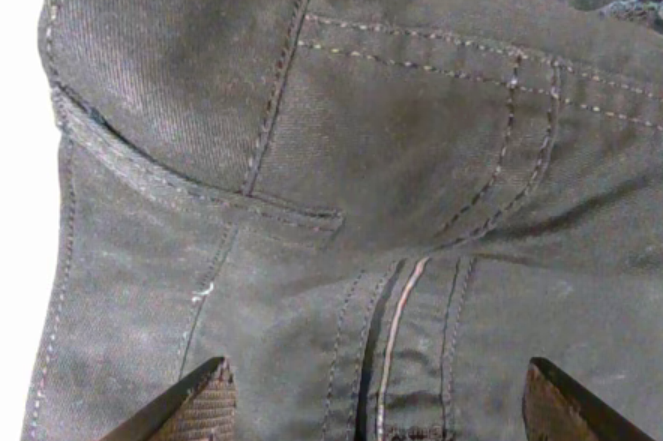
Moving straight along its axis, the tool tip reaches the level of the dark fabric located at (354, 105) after 2.9 in.
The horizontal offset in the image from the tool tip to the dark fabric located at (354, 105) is 0.3 in to the left.
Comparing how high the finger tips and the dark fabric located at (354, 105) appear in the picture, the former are lower.
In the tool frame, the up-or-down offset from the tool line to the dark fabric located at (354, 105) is 1.4 in up.
